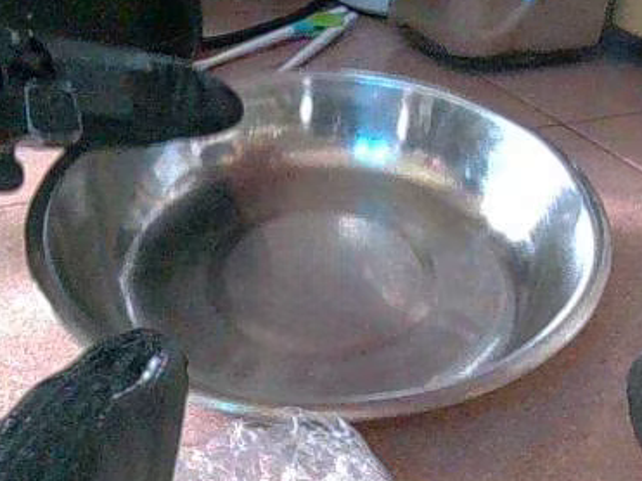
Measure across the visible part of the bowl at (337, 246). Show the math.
Actual size ~ 15.8 cm
Edge pixels: (28, 246), (609, 246)
Size in the image = 609 - 28 = 581 px
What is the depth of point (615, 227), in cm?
26.4
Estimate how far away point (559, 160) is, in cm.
23.1
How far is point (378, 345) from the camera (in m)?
0.21
